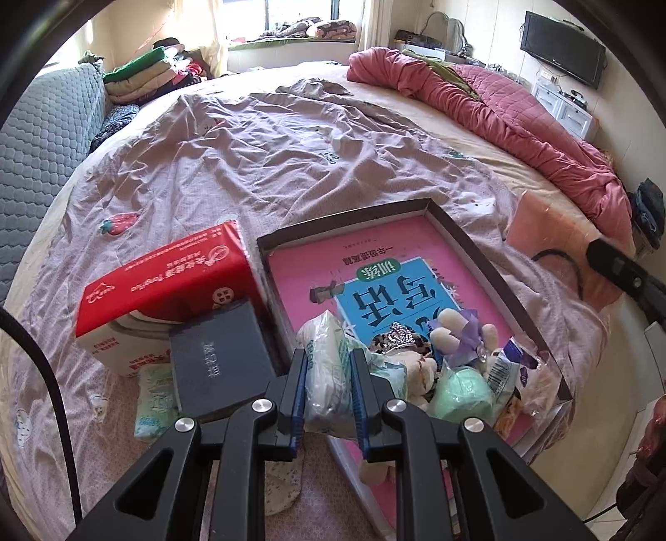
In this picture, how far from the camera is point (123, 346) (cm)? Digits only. 15.8
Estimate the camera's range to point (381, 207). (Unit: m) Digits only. 0.288
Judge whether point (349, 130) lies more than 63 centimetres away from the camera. no
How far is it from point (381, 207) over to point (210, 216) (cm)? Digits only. 23.2
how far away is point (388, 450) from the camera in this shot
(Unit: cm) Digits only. 6.5
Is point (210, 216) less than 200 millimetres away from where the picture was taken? no
